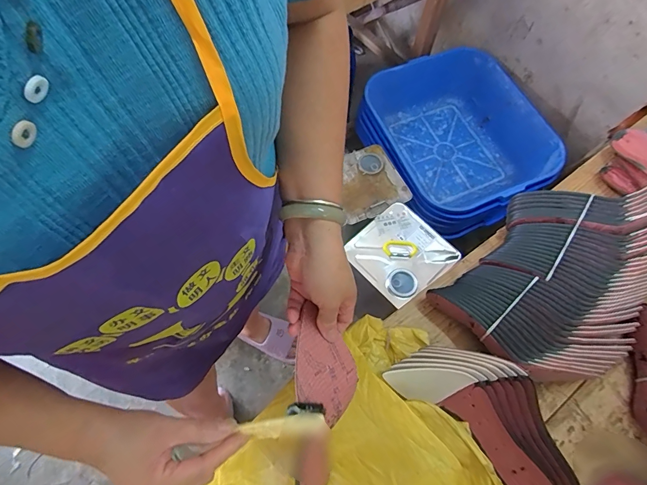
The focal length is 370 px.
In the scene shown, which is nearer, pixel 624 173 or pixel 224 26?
pixel 224 26

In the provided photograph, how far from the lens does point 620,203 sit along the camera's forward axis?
1.846ft

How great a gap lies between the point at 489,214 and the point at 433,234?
0.883 feet

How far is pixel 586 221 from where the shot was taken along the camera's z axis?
56.0 centimetres

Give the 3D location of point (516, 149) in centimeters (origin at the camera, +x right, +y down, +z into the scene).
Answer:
(68.3, -33.1, 131.4)

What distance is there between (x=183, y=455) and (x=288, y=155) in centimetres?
29.4

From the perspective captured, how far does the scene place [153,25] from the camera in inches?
5.90

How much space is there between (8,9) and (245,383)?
3.813 ft

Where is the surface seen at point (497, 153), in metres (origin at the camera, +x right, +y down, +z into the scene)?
(0.634, -0.326, 1.352)

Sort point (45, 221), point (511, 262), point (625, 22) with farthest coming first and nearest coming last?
point (625, 22) > point (511, 262) > point (45, 221)

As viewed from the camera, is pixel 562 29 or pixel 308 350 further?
pixel 562 29

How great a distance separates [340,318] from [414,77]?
4.299ft

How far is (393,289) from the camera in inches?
37.08

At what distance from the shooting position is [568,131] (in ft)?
4.209

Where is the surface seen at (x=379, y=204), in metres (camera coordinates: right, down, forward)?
(0.163, -0.111, 1.090)

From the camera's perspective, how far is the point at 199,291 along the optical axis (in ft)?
0.967

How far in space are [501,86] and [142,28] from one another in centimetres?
147.3

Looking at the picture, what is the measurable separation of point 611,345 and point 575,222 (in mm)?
181

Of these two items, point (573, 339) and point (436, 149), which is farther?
point (436, 149)

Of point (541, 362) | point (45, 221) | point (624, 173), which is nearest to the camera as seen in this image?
point (45, 221)

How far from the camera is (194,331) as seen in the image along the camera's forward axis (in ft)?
1.352

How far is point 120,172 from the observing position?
0.177 m

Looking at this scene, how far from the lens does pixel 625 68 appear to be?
1.021 meters
